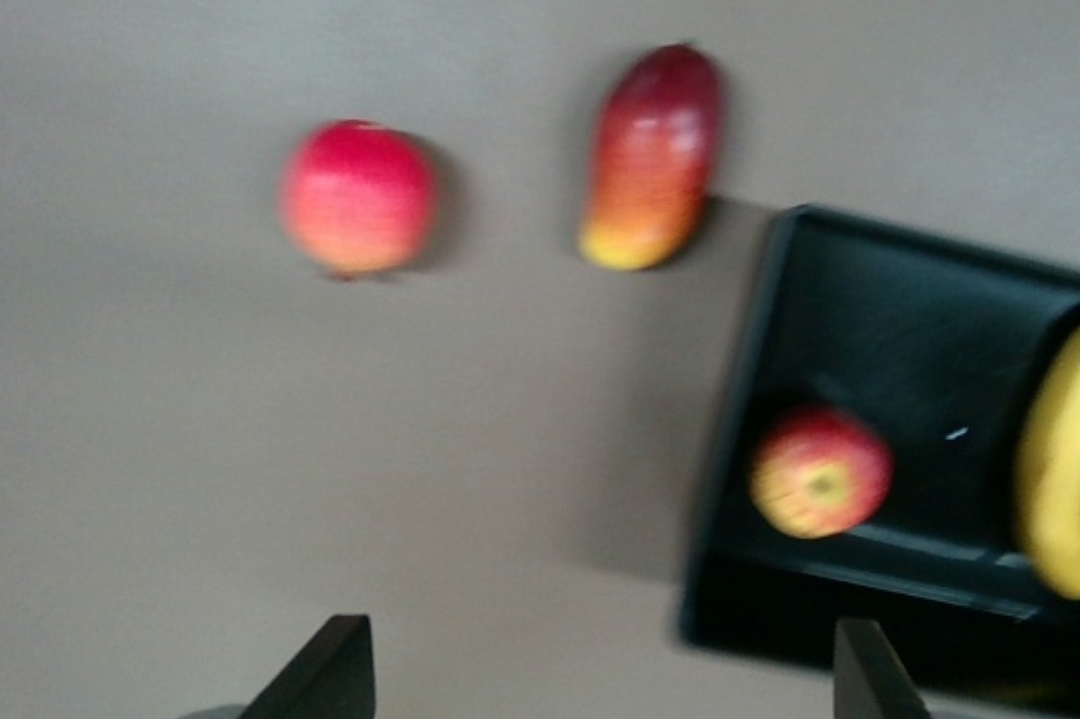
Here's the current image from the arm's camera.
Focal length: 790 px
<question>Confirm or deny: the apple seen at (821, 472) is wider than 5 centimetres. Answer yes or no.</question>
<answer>yes</answer>
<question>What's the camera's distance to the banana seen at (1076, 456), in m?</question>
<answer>0.457 metres</answer>
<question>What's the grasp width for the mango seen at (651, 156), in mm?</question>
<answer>63 millimetres</answer>
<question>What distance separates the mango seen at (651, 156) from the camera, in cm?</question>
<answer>39.4 centimetres</answer>
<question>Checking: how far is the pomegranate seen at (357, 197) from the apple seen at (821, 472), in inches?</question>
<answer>11.1 inches</answer>
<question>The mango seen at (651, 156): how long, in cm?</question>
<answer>11.6 centimetres</answer>
